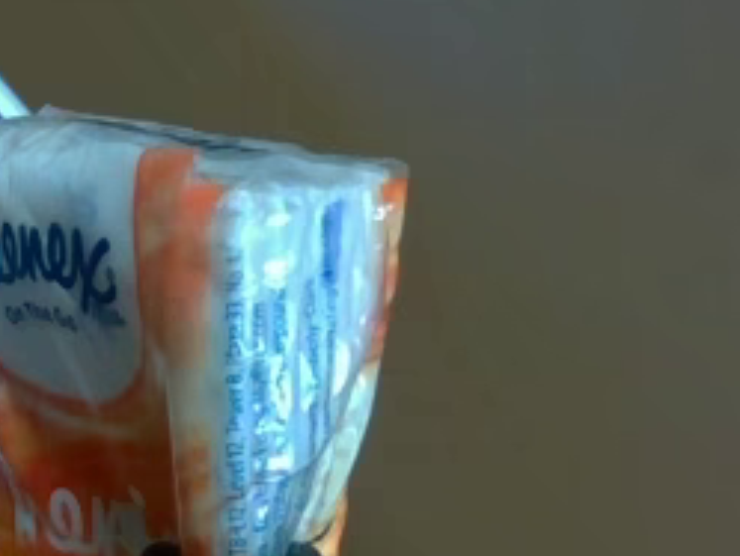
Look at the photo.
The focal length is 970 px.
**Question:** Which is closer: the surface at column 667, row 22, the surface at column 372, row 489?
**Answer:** surface at column 667, row 22

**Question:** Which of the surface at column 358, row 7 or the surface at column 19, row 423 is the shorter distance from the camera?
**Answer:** surface at column 19, row 423

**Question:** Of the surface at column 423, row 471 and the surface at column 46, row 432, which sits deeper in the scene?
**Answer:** surface at column 423, row 471

